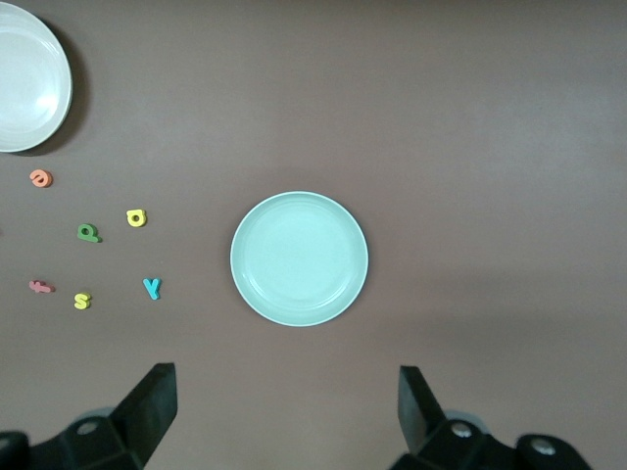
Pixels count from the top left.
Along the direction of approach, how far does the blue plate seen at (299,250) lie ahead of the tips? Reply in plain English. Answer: The along-axis distance from the fingertips to the blue plate seen at (299,250) works out to 40.5 cm.
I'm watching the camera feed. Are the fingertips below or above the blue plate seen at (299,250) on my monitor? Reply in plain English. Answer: In the image, the fingertips are below the blue plate seen at (299,250).
